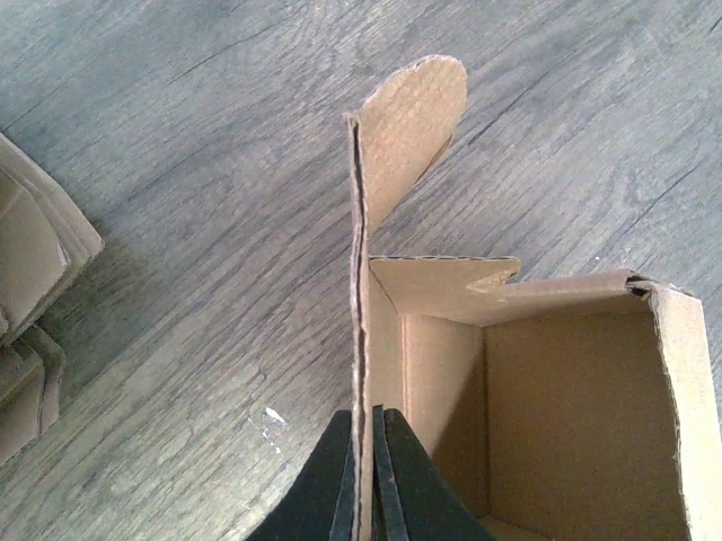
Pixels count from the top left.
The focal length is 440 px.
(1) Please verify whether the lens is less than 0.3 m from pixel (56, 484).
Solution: yes
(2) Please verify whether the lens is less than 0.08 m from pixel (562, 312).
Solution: no
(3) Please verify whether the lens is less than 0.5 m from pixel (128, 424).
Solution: yes
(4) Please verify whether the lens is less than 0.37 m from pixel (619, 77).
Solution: yes
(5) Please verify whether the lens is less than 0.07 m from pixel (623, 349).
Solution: no
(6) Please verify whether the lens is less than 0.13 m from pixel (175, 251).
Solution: no
